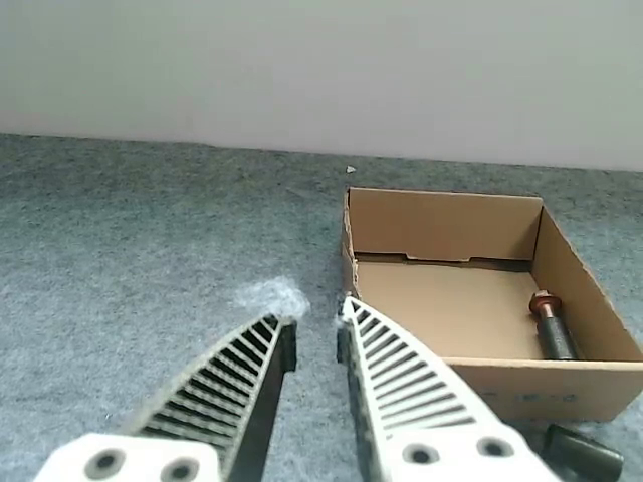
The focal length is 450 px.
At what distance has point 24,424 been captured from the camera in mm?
235

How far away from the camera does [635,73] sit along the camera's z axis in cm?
44.1

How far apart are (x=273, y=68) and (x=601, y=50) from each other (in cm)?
31.0

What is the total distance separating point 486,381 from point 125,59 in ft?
1.347

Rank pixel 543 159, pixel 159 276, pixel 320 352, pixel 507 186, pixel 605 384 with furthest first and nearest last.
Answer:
pixel 543 159 → pixel 507 186 → pixel 159 276 → pixel 320 352 → pixel 605 384

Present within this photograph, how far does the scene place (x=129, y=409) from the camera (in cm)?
24.7

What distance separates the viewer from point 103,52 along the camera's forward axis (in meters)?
0.422

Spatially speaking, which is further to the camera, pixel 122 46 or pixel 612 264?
pixel 122 46

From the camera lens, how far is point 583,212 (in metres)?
0.435

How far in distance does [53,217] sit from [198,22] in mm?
210

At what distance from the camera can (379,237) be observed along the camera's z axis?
346 mm

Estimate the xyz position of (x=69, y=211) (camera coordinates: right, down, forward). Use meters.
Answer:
(-0.208, -0.025, 0.375)

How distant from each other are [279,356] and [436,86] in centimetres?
39.6

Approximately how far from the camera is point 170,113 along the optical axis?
18.11 inches

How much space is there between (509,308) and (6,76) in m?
0.496

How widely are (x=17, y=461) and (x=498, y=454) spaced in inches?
9.53

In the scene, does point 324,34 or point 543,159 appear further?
point 543,159

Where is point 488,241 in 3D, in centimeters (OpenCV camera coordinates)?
(12.9, 0.0, 35.0)

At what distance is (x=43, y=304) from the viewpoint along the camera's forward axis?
298 millimetres

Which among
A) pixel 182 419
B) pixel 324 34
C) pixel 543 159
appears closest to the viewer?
pixel 182 419

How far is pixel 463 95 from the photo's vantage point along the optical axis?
1.487 ft

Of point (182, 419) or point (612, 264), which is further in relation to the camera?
point (612, 264)

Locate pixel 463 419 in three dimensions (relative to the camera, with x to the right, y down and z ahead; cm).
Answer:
(2.6, 3.2, 8.2)
